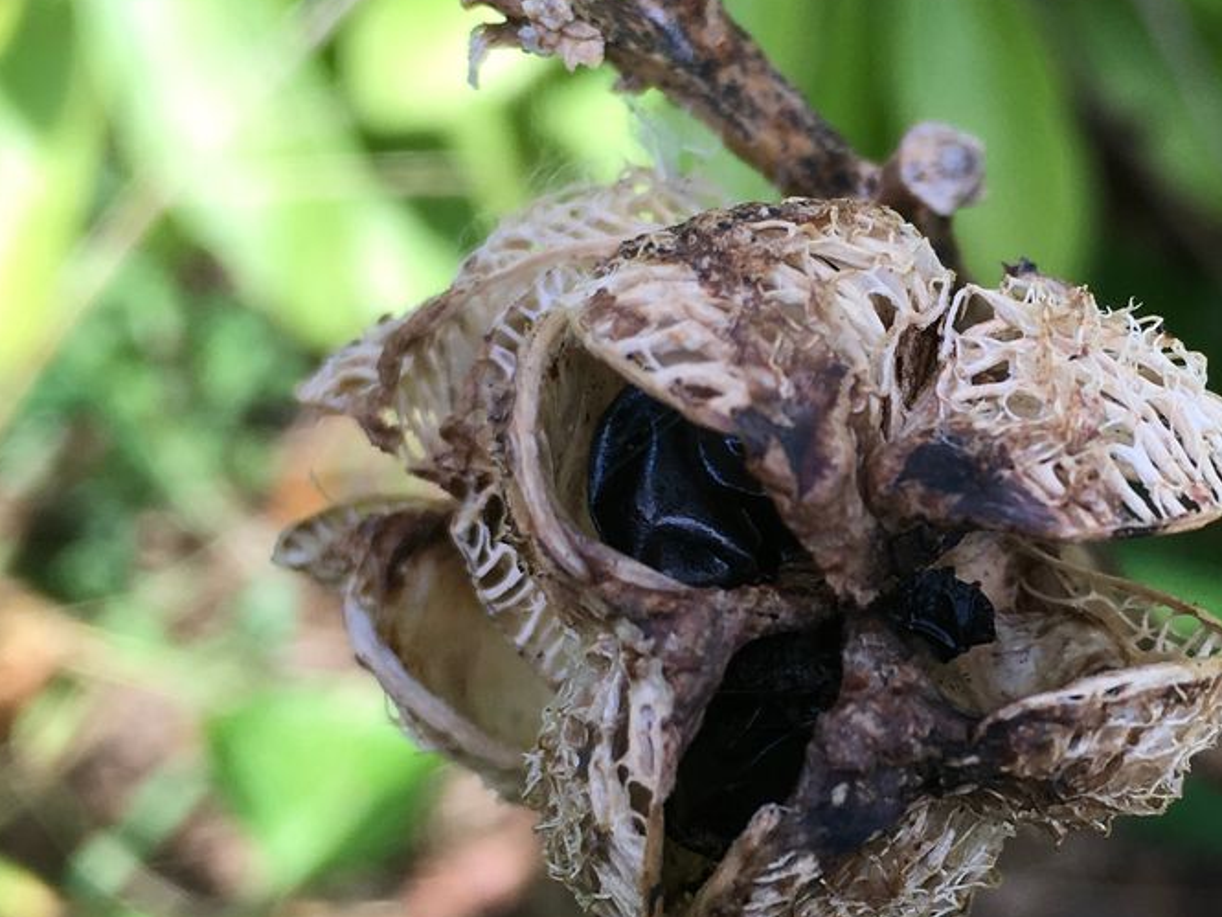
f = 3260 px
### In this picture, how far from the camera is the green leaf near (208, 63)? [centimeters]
26.1

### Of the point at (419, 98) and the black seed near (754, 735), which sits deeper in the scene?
point at (419, 98)

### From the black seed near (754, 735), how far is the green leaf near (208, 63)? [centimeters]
15.5

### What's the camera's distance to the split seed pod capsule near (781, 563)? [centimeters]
12.2

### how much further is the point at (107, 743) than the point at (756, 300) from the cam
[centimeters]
20.8

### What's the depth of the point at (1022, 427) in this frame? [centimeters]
11.8

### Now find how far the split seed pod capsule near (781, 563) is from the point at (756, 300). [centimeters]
1.1

